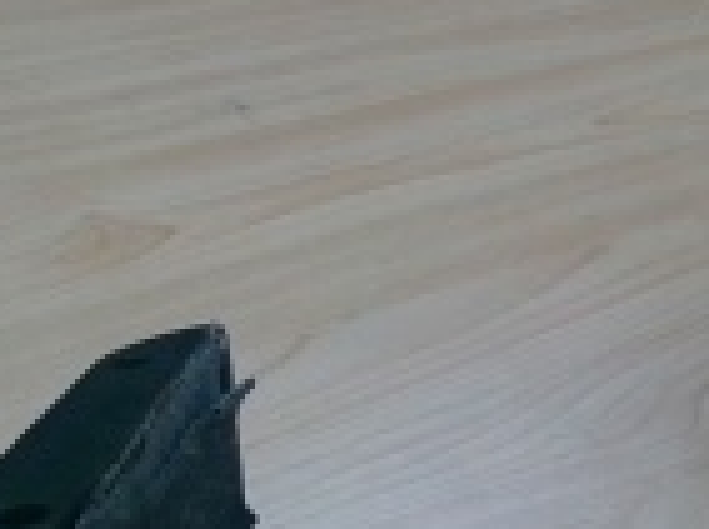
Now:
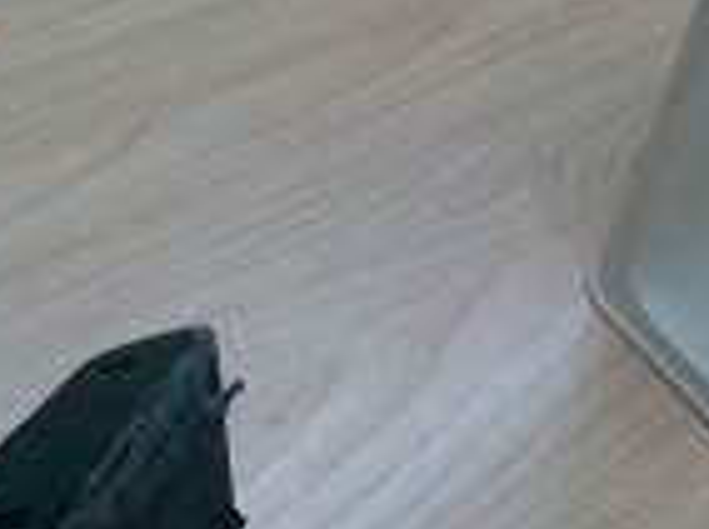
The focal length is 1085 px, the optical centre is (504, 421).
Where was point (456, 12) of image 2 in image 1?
[604, 241]
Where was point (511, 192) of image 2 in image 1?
[651, 426]
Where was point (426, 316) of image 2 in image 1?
out of view
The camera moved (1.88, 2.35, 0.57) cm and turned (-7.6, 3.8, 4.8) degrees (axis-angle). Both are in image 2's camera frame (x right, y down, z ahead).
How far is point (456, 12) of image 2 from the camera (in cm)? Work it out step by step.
In image 1: (604, 241)
Lens distortion: small
Corrected for the turn = (604, 241) rotated by (7.6, -3.8, -4.8) degrees = (512, 85)
Parallax in y = 85 - 12 = 73 px
Pixels from centre = 85 - 421 = -336 px
Depth = (focal length * move down - pixels from centre * move ahead) / parallax = (1085 * 2.35 - (-336) * 0.57) / 73 = (2549.75 - (-191.52)) / 73 = 2741.27 / 73 = 37.6 cm
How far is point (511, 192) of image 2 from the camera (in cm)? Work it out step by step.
In image 1: (651, 426)
Lens distortion: small
Corrected for the turn = (651, 426) rotated by (7.6, -3.8, -4.8) degrees = (573, 272)
Parallax in y = 272 - 192 = 80 px
Pixels from centre = 272 - 421 = -149 px
Depth = (focal length * move down - pixels from centre * move ahead) / parallax = (1085 * 2.35 - (-149) * 0.57) / 80 = (2549.75 - (-84.93)) / 80 = 2634.68 / 80 = 32.9 cm
